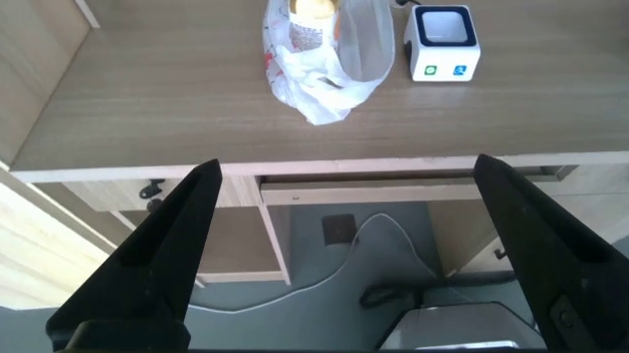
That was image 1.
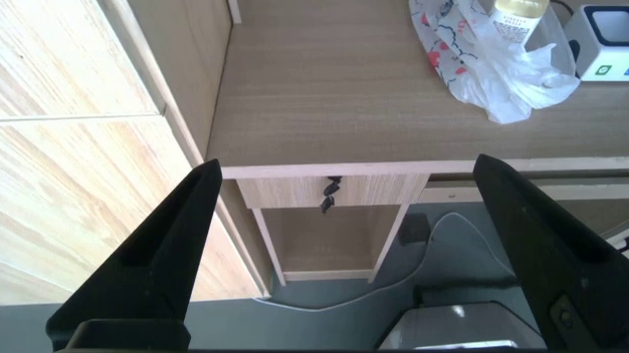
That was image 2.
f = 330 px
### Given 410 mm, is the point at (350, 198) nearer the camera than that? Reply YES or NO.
NO.

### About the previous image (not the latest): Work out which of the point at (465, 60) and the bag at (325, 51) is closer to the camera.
The bag at (325, 51).

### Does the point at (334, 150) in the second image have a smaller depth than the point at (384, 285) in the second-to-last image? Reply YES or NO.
YES.

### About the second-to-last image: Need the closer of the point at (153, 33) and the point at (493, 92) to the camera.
The point at (493, 92).

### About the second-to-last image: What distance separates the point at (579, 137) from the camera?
461 mm.

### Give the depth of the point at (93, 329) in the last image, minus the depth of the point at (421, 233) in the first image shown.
-1055 mm.

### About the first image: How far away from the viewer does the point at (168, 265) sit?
88 mm.

